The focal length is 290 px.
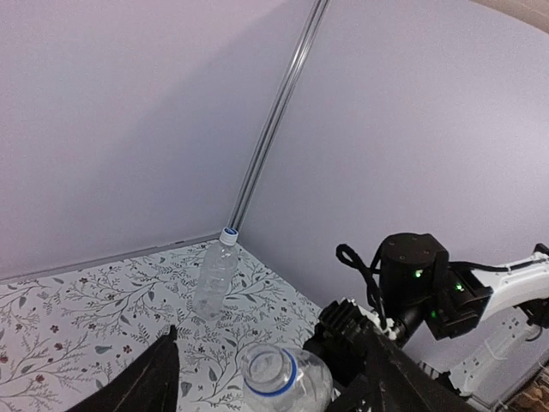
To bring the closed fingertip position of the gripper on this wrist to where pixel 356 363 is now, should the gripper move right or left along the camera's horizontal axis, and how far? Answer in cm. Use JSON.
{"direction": "right", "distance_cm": 7.3}

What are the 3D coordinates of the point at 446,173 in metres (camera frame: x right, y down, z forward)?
(0.418, -0.069, 0.615)

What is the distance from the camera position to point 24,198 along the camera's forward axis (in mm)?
407

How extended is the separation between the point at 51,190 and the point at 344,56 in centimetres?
78.7

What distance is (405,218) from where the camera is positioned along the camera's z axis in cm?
68.3

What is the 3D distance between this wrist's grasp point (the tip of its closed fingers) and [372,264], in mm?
221

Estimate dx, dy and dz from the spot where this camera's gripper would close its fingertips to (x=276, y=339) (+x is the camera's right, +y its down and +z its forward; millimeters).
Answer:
(10, 253, 510)

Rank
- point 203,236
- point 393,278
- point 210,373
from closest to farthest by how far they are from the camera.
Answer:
point 393,278, point 210,373, point 203,236

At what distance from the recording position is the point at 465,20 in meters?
0.528

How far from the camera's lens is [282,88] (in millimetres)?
829

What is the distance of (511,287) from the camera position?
278 mm

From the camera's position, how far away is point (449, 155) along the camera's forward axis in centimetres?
60.6

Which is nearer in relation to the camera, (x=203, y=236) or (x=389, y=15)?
(x=389, y=15)

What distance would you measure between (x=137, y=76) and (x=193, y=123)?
19.3 centimetres

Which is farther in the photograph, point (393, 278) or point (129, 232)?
point (129, 232)

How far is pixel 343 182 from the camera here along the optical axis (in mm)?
774

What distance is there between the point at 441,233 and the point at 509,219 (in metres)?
0.180

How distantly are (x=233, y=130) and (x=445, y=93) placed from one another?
562 millimetres

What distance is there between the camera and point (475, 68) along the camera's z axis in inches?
21.20

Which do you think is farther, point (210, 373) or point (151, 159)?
point (151, 159)

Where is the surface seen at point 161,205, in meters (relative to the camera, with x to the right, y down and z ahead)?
(-0.279, 0.008, 0.706)

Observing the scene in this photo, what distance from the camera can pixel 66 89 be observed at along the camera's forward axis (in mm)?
389

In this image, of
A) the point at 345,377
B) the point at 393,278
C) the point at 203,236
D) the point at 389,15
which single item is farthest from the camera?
the point at 203,236

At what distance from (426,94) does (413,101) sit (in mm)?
38

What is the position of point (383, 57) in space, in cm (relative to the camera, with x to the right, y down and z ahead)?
(29.4, -38.5, 67.2)

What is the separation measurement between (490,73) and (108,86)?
0.829 meters

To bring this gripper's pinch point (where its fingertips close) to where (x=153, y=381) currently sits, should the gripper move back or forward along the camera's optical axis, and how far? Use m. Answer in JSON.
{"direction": "back", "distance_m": 0.023}
